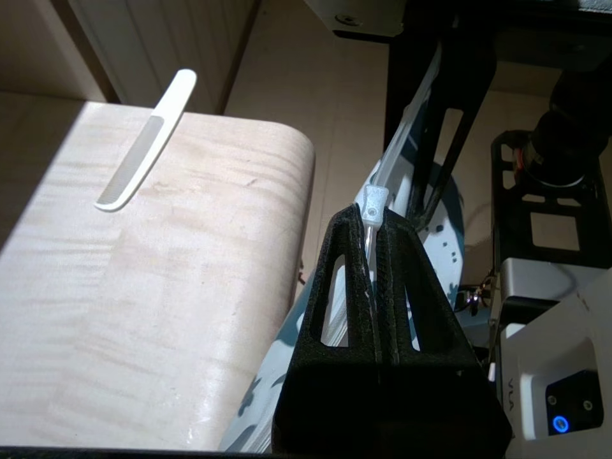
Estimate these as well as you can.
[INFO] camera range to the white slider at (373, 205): 4.6 in
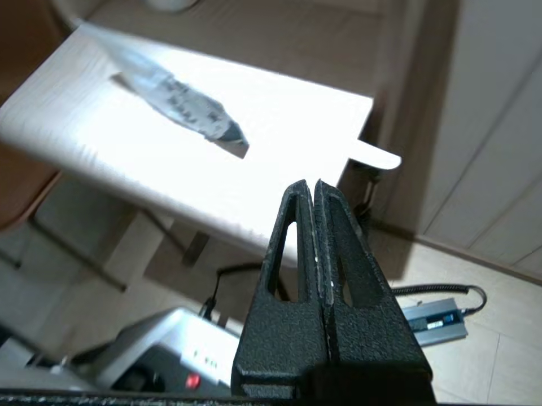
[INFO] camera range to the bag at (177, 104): 17.9 in
